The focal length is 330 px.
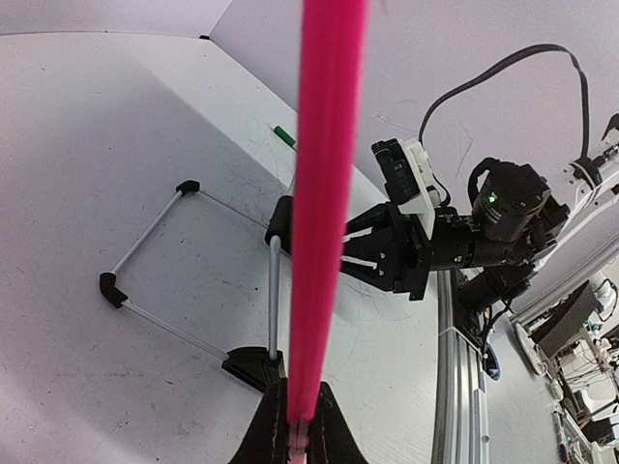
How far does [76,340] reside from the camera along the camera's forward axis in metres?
0.158

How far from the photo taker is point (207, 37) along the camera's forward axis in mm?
698

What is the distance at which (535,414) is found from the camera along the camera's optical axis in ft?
1.599

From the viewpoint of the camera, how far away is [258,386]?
217mm

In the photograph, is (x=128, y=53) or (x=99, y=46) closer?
(x=99, y=46)

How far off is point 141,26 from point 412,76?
1.790 ft

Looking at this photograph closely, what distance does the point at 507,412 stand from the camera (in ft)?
1.373

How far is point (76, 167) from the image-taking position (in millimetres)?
234

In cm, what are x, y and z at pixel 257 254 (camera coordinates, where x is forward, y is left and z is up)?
(31.6, 4.2, -2.8)

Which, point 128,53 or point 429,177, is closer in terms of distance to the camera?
point 429,177

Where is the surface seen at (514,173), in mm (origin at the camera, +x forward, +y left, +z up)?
(255, -194, 48)

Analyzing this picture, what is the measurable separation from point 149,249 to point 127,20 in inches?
19.22

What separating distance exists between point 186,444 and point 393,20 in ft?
2.398

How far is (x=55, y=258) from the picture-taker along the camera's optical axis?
7.02 inches

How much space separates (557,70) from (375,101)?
1.331 feet

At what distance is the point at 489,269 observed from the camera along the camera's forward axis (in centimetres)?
50.3

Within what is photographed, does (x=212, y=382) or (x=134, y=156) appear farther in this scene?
(x=134, y=156)

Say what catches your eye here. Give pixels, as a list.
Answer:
- wire stand (147, 232)
